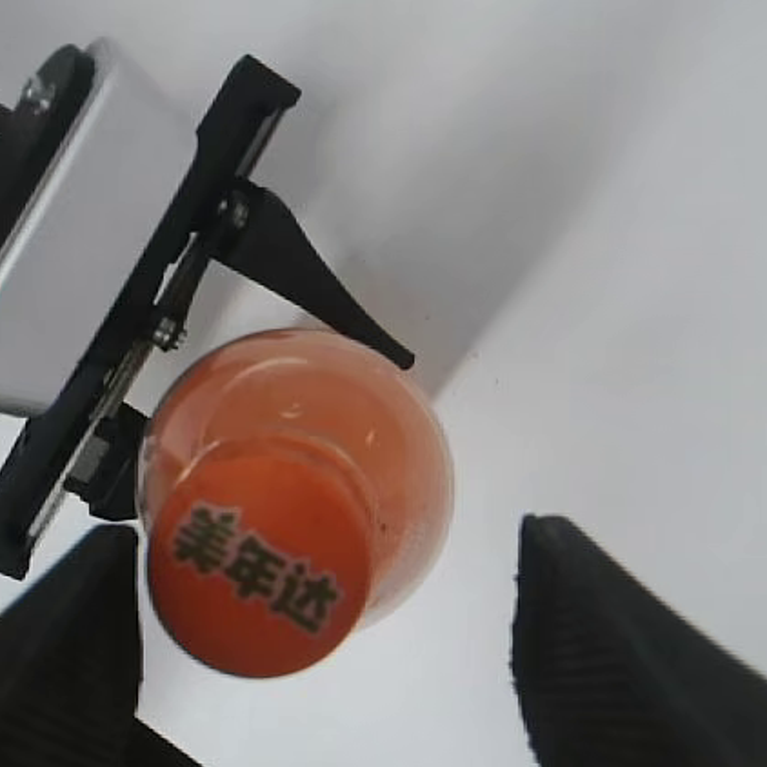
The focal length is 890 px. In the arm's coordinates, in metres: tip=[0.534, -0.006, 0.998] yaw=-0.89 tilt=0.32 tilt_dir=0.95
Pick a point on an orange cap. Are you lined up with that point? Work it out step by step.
Orange cap: pixel (257, 558)
Going straight down, the gripper lands at: (332, 590)
Offset right in the image ≈ -0.009 m
Offset up in the image ≈ 0.008 m
Image right, in the arm's axes = (cos(yaw), sin(yaw)) = (cos(-0.89), sin(-0.89)) = (0.629, -0.777)
Image up, in the arm's axes = (-sin(yaw), cos(yaw)) = (0.777, 0.629)
Move = offset right * image right + offset up * image up = -0.009 * (0.629, -0.777) + 0.008 * (0.777, 0.629) = (0.001, 0.012) m
New position = tip + move = (0.534, -0.006) + (0.001, 0.012) = (0.535, 0.006) m
Length of the move = sqrt(0.001^2 + 0.012^2) = 0.012 m
Lined up (within 0.02 m)? 0.012 < 0.02, so yes
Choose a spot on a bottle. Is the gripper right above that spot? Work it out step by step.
Bottle: pixel (297, 471)
Going straight down, the gripper lands at: (332, 590)
Offset right in the image ≈ -0.003 m
Offset up in the image ≈ 0.018 m
Image right, in the arm's axes = (cos(yaw), sin(yaw)) = (cos(-0.89), sin(-0.89)) = (0.629, -0.777)
Image up, in the arm's axes = (-sin(yaw), cos(yaw)) = (0.777, 0.629)
Move = offset right * image right + offset up * image up = -0.003 * (0.629, -0.777) + 0.018 * (0.777, 0.629) = (0.012, 0.014) m
New position = tip + move = (0.534, -0.006) + (0.012, 0.014) = (0.546, 0.008) m
Length of the move = sqrt(0.012^2 + 0.014^2) = 0.018 m
Lined up (within 0.02 m)? 0.018 < 0.02, so yes
